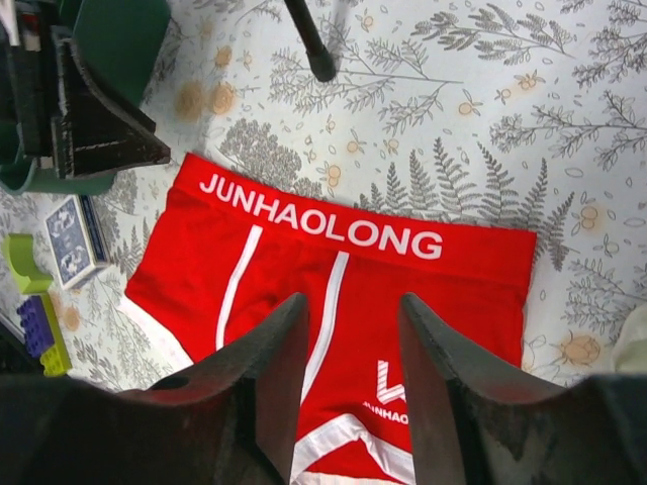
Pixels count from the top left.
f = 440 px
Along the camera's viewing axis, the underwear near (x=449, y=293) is 11.5 inches out.
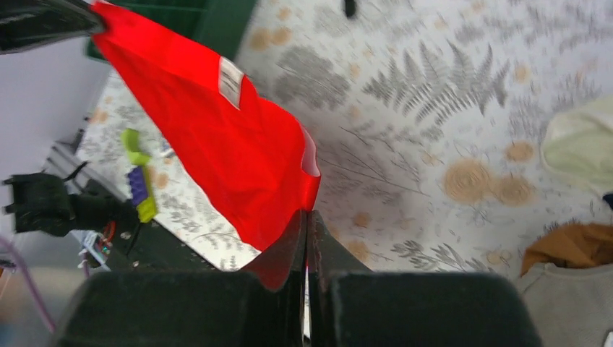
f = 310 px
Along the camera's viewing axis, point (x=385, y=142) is 14.4 inches out.
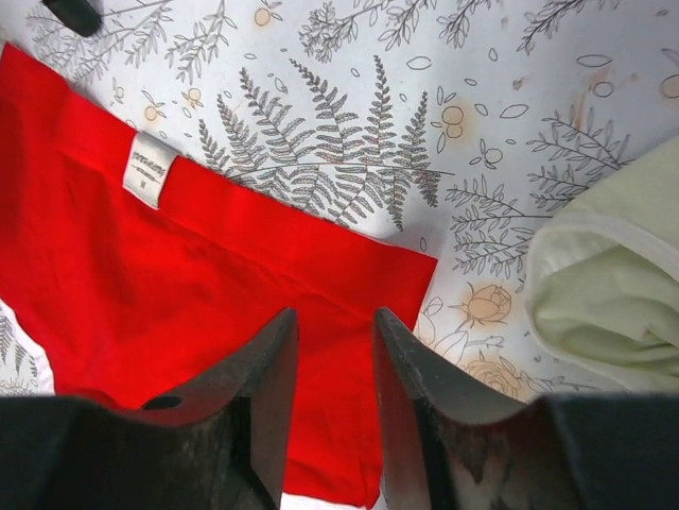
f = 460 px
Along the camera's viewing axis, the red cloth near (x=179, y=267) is 10.5 inches out.
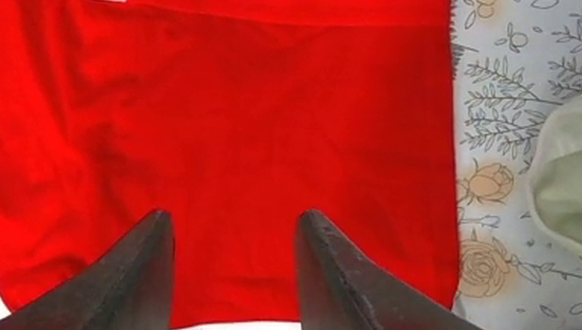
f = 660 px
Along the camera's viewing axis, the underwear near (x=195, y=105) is 13.4 inches out.
